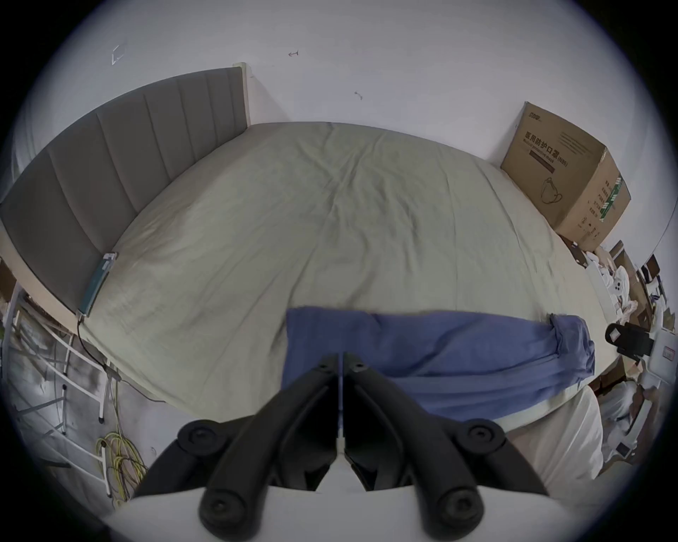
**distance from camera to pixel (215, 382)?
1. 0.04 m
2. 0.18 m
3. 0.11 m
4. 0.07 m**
2

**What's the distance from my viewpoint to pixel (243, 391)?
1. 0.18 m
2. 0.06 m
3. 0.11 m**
1

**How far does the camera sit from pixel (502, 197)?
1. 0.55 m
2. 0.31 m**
1

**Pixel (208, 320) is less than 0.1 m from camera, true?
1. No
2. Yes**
1

